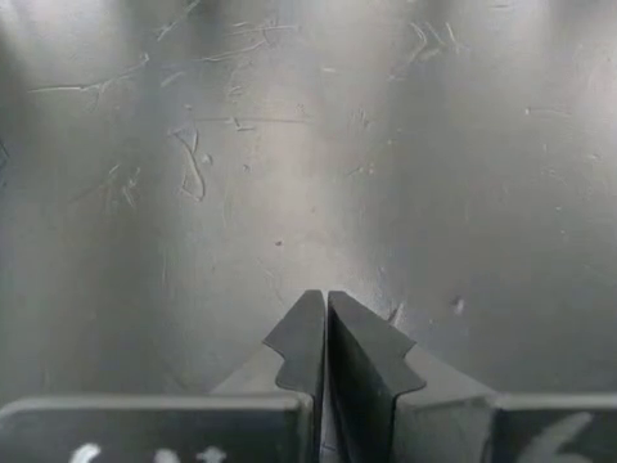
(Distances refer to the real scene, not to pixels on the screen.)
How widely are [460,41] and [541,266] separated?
0.362 ft

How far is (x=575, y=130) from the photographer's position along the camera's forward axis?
16.2 centimetres

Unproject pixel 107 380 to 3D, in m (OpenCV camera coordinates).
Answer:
(-0.056, 0.041, 0.111)

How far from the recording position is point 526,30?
19.1cm

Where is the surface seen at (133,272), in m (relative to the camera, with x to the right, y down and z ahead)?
(-0.054, 0.013, 0.126)

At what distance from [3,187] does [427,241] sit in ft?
0.479

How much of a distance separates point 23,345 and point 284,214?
87 mm

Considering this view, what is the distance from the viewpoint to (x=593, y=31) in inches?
7.50

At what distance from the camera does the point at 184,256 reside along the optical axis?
5.07 inches

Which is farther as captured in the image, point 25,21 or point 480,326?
point 25,21

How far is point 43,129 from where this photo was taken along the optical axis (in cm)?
15.2

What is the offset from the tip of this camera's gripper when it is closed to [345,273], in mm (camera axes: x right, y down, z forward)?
(6, -7, 18)

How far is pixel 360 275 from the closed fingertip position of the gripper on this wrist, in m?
0.023

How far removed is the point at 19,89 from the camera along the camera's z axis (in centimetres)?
16.3

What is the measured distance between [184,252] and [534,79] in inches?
6.16

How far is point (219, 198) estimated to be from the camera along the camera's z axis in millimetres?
140

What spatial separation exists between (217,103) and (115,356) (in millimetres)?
100

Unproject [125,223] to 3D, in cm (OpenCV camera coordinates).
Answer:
(-6.0, -0.3, 13.4)

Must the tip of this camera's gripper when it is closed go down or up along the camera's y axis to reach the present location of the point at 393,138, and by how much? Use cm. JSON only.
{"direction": "up", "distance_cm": 5.4}

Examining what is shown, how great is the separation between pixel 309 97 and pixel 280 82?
0.014 metres

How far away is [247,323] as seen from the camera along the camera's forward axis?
12.0 cm

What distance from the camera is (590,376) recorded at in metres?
0.115

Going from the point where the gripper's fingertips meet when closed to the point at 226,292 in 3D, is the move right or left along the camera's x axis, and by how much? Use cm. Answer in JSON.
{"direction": "left", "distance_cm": 2.9}

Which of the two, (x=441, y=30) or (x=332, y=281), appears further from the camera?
(x=441, y=30)

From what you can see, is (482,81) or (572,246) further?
(482,81)
